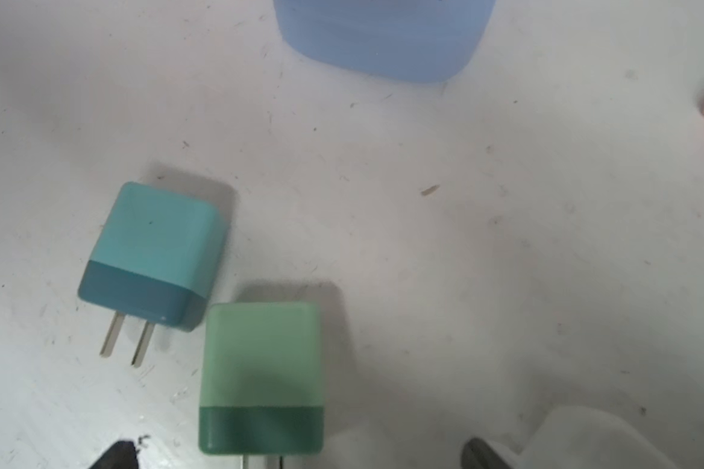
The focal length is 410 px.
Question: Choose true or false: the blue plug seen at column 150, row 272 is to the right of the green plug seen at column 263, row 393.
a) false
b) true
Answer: a

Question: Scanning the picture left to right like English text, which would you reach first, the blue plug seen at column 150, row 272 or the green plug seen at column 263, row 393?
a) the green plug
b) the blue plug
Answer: b

